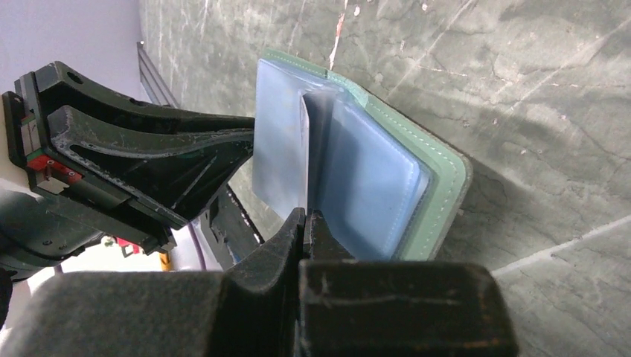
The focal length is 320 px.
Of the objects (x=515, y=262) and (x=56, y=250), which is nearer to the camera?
(x=515, y=262)

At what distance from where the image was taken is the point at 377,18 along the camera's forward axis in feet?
0.44

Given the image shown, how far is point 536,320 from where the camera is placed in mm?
104

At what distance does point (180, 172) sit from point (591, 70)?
19.2 centimetres

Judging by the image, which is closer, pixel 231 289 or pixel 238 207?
pixel 231 289

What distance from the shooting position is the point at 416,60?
122mm

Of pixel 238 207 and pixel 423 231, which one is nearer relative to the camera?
pixel 423 231

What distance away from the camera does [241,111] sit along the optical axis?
0.27 metres

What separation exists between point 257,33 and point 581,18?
0.604ft

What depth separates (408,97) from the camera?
129 mm

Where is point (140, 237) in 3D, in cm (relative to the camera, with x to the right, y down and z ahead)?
(-10.6, 3.6, 18.8)

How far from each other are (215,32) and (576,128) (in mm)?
275

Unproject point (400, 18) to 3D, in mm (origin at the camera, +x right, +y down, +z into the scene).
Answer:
(31, -61, 124)

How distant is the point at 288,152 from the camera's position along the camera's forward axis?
0.18 metres

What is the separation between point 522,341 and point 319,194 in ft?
0.34

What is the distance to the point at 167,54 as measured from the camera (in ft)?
1.41

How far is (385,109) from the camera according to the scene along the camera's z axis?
13.4 cm

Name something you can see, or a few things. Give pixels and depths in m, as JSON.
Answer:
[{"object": "card holder", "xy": [439, 185], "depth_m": 0.120}]
